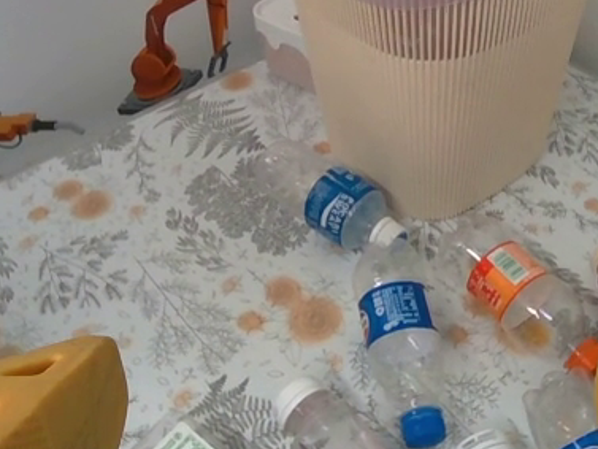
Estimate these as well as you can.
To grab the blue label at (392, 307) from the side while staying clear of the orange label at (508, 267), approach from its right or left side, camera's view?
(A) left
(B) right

(A) left

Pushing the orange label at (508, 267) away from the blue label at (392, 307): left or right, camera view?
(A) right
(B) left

(A) right

